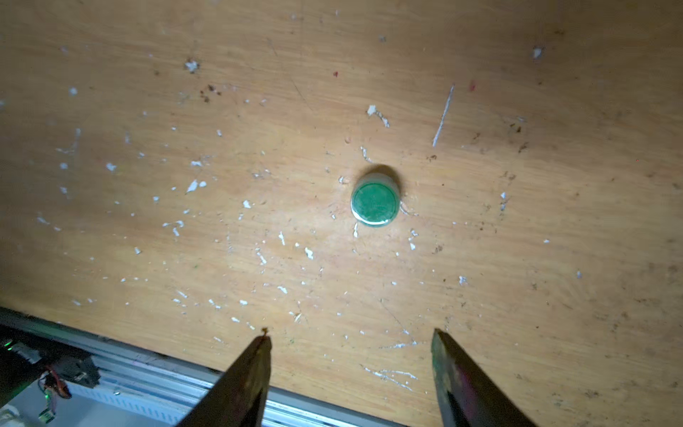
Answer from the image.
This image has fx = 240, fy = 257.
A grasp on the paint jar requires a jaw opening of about 31 millimeters.
